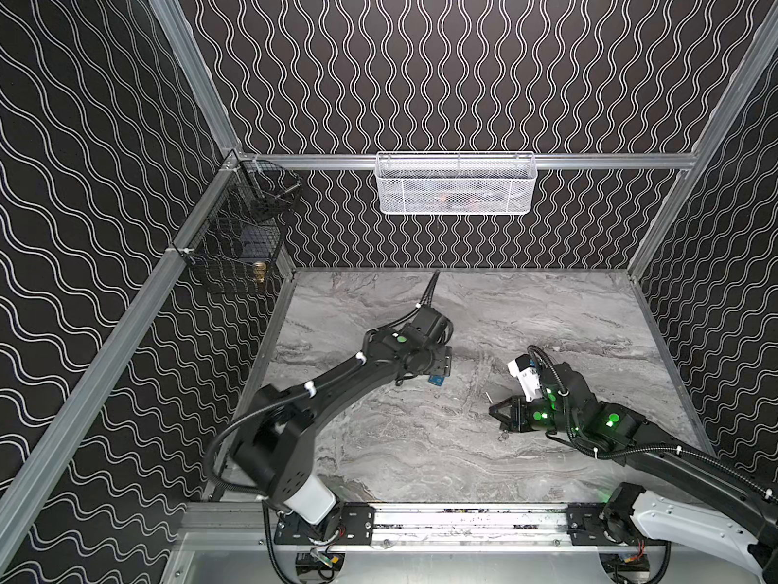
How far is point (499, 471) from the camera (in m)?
0.829
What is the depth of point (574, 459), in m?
0.845
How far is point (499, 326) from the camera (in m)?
1.081
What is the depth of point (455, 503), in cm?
78.9
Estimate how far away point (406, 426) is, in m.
0.895
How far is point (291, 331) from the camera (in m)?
1.062
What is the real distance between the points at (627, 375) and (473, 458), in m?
0.477
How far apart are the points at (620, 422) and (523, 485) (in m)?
0.346
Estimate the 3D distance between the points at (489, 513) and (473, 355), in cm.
39.2
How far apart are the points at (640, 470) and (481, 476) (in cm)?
37.8
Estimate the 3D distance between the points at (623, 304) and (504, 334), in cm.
40.3
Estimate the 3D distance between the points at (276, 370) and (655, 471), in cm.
89.4
